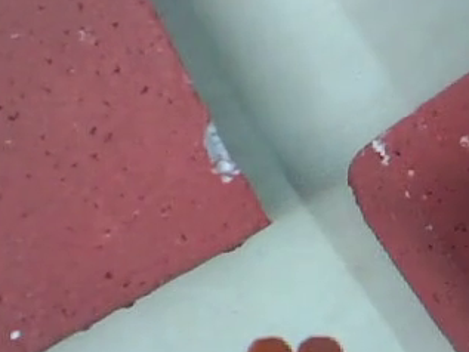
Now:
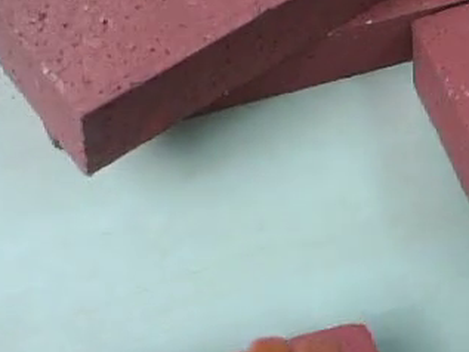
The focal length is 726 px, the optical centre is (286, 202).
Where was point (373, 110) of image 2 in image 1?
out of view
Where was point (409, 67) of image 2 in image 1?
out of view
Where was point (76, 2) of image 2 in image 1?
out of view
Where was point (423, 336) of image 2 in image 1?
out of view
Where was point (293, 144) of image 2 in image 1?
out of view
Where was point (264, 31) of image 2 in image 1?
out of view
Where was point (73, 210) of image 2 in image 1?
out of view
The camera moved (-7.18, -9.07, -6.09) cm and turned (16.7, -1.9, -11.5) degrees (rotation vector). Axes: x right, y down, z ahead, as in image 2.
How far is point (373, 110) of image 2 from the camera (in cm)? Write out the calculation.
In image 1: out of view, so can't triangulate
Depth ≈ 38.6 cm
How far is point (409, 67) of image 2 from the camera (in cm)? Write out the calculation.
In image 1: out of view, so can't triangulate
Depth ≈ 40.3 cm
